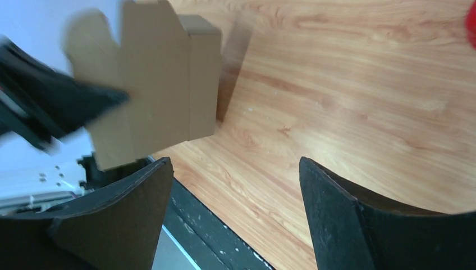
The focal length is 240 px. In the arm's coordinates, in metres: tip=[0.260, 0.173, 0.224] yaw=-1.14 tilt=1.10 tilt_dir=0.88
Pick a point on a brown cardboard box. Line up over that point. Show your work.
Brown cardboard box: at (163, 66)
Where the gripper would land: (339, 153)
Gap right in the picture ≈ -0.161 m
Gap up in the picture ≈ 0.111 m
Picture right, in the arm's axes = (cos(yaw), sin(yaw)) = (cos(-1.14), sin(-1.14)) = (0.418, -0.909)
Picture up, in the arm's axes = (-sin(yaw), cos(yaw)) = (0.909, 0.418)
Move = gap right * picture right + gap up * picture up = -0.161 * (0.418, -0.909) + 0.111 * (0.909, 0.418) = (0.034, 0.193) m
New position = tip + move = (0.260, 0.173) + (0.034, 0.193) = (0.294, 0.366) m
Length of the move = sqrt(0.034^2 + 0.193^2) = 0.196 m
Lined up before moving (within 0.02 m)? 0.196 >= 0.02, so no
